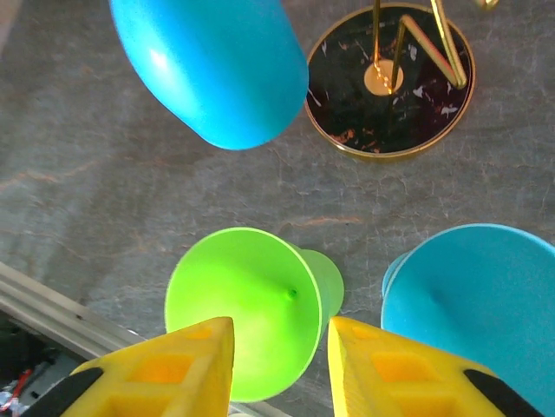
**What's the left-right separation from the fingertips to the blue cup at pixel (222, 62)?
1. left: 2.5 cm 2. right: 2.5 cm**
1.

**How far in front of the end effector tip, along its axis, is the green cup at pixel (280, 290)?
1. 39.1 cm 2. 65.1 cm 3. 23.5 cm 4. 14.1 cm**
4.

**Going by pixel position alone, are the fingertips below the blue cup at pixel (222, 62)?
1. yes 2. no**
1.

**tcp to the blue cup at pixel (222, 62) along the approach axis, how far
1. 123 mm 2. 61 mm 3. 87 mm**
3.

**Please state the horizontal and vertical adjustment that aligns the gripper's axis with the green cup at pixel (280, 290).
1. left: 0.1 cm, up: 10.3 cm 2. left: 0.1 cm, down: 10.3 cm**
2.

